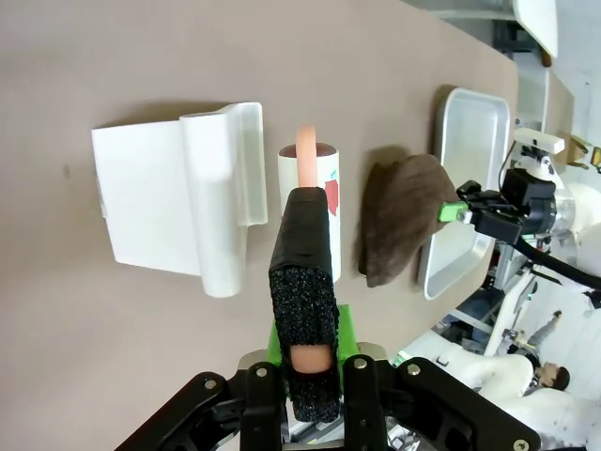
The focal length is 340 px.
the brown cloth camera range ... 37.8 cm
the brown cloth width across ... 9.7 cm
